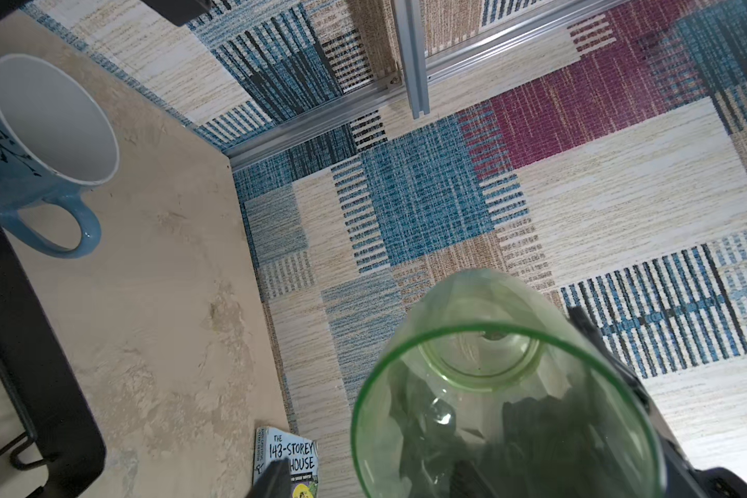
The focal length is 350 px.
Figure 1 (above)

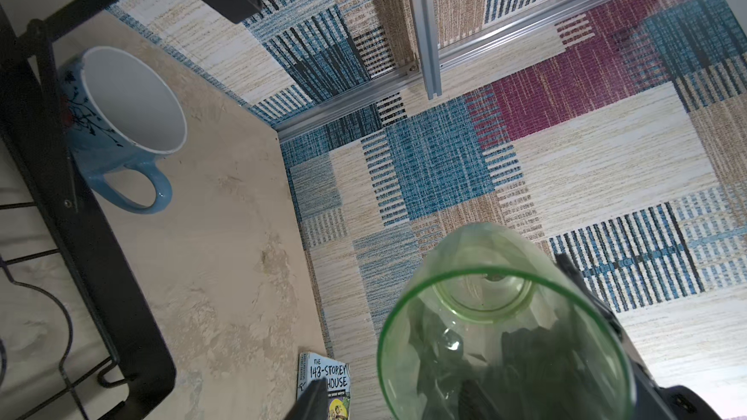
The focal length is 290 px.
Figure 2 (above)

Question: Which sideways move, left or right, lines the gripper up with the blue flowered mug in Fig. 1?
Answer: left

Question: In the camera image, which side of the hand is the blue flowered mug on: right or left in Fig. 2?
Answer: left

